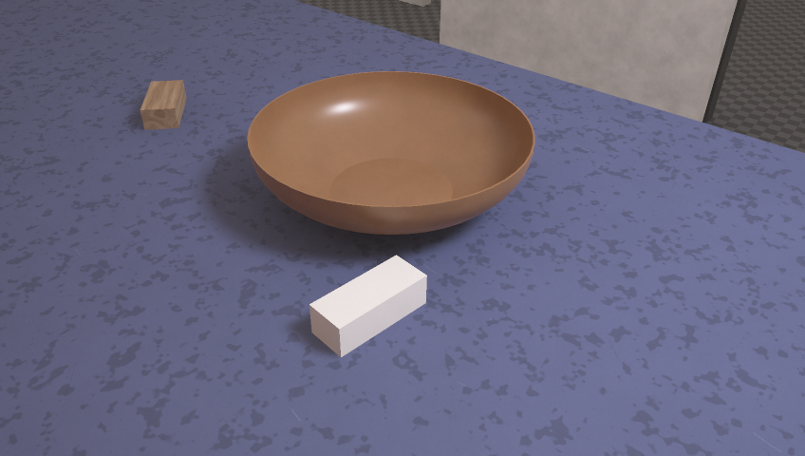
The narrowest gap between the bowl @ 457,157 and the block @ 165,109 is 12cm.
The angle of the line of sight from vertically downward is 54 deg.
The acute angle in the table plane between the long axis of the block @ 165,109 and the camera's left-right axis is 82 deg.
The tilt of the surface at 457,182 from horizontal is 22 deg.
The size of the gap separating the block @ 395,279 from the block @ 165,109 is 29cm.
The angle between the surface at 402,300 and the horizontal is 90 deg.
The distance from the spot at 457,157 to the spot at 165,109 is 26cm.
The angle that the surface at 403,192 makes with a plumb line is 90 deg.
